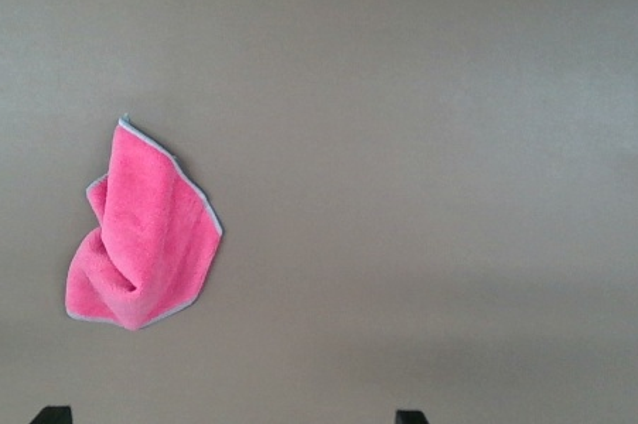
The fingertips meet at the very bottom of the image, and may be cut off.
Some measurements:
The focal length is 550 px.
Query: Please estimate the fingertips' distance from the towel @ (137,270).
Result: Approx. 0.375m
